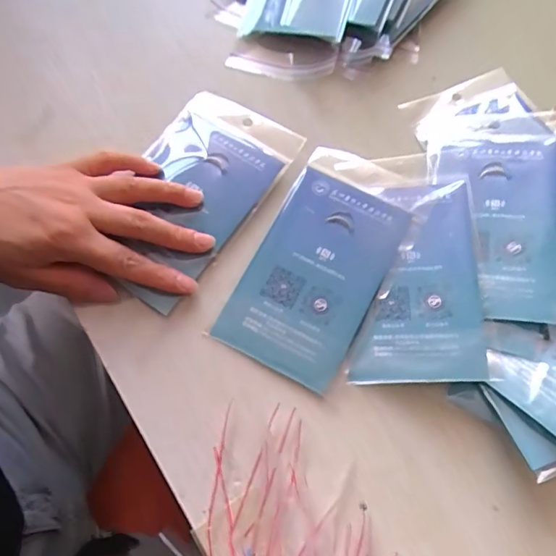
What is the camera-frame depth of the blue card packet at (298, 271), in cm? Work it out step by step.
Opposite edges: (362, 160), (254, 359)
Actual span parallel to the image plane ≈ 15.0 cm
Span in pixels = √((362 - 254)² + (359 - 160)²) = 226 px
Focal length ≈ 500 px
Distance = focal length × actual span / span in pixels = 500 × 15.0 / 226 = 33.2 cm
